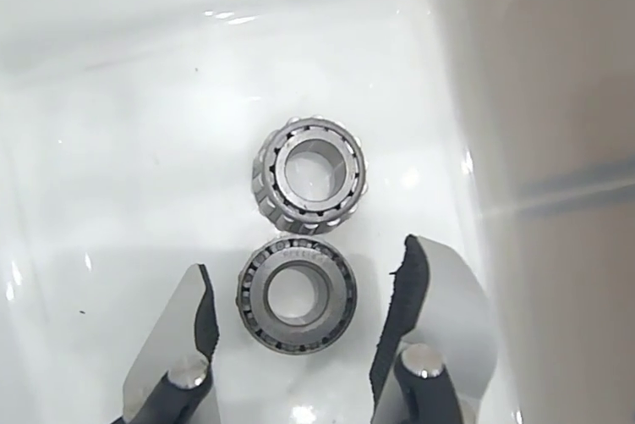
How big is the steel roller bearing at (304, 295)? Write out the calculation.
Actual size: about 3.7 cm
Edge pixels: (237, 295), (357, 295)
Size in the image = 357 - 237 = 120 px
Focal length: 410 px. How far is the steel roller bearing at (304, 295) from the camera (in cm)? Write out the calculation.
Distance = focal length * actual size / size in the image = 410 * 3.7 / 120 = 12.6 cm
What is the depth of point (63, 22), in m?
0.132
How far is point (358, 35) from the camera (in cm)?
14.1
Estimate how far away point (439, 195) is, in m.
0.146
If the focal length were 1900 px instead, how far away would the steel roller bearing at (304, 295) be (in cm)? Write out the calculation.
Distance = focal length * actual size / size in the image = 1900 * 3.7 / 120 = 58.6 cm
